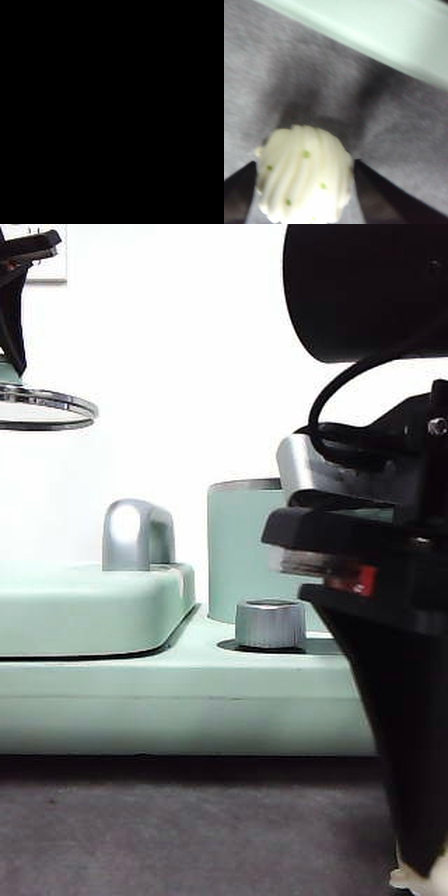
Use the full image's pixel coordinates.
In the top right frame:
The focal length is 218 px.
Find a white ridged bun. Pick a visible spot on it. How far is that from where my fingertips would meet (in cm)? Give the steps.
Where the fingertips would meet: pixel (306, 167), depth ≈ 12.3 cm
White ridged bun: pixel (304, 183), depth ≈ 9.7 cm
Forward = object depth - fingertip depth = 9.7 - 12.3 = -2.6 cm
Right of the fingertips ≈ -0.1 cm
Down from the fingertips ≈ 0.0 cm
Total distance = √(forward² + right² + down²) = √((-2.6)² + (-0.1)² + 0.0²) = 2.6 cm
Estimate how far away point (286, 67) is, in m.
0.116
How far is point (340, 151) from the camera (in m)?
0.109
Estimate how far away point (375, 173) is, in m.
0.102
